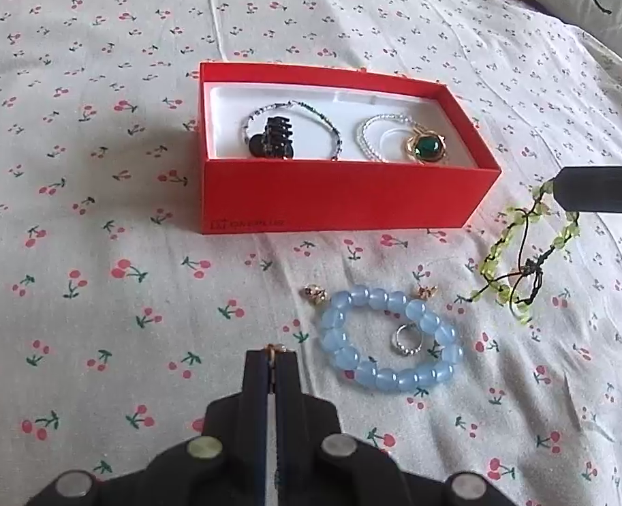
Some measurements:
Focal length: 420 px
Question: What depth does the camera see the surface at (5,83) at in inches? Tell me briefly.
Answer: The camera is 10.8 inches from the surface at (5,83).

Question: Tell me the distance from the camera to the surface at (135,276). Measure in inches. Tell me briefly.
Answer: The camera is 7.7 inches from the surface at (135,276).

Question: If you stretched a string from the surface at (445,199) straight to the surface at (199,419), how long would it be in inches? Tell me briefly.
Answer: They're about 7.3 inches apart.

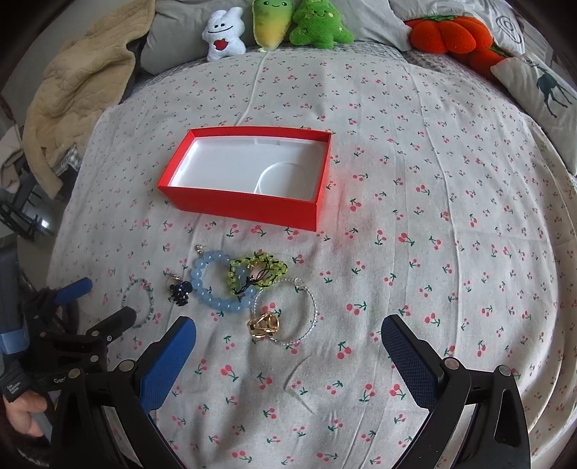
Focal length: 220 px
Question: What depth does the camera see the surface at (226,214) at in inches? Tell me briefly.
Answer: The camera is 9.7 inches from the surface at (226,214).

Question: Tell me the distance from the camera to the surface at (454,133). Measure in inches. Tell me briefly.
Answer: The camera is 10.1 inches from the surface at (454,133).

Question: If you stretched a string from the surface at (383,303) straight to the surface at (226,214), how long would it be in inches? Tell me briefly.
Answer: They're about 7.6 inches apart.

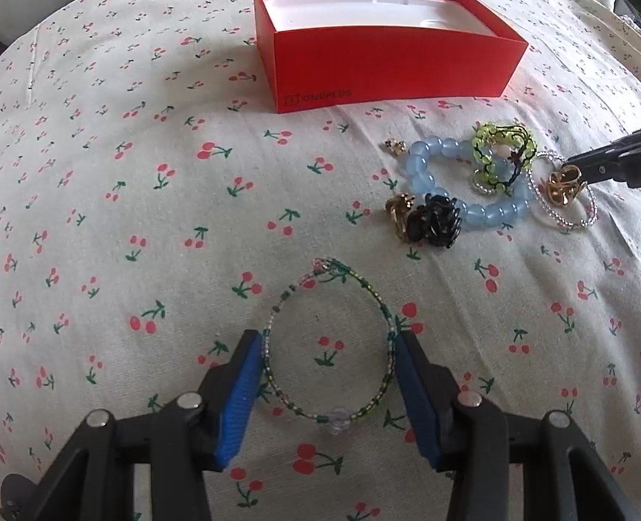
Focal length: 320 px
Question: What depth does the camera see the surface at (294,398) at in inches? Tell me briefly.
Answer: The camera is 4.4 inches from the surface at (294,398).

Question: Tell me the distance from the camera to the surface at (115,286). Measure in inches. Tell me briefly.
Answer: The camera is 5.0 inches from the surface at (115,286).

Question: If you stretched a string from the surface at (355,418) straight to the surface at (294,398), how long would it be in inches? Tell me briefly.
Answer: They're about 1.0 inches apart.

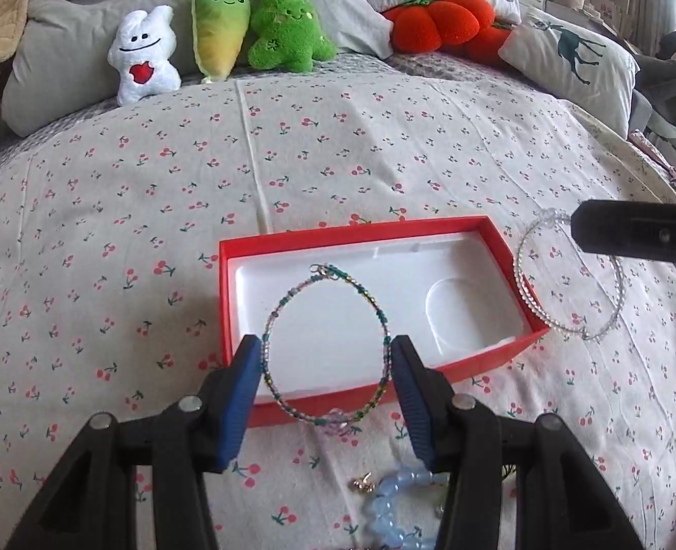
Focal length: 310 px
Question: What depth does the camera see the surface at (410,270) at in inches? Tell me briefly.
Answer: The camera is 7.5 inches from the surface at (410,270).

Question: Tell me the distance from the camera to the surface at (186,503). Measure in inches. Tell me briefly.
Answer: The camera is 1.7 inches from the surface at (186,503).

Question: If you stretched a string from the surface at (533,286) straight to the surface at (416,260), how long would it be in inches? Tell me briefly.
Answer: They're about 5.1 inches apart.

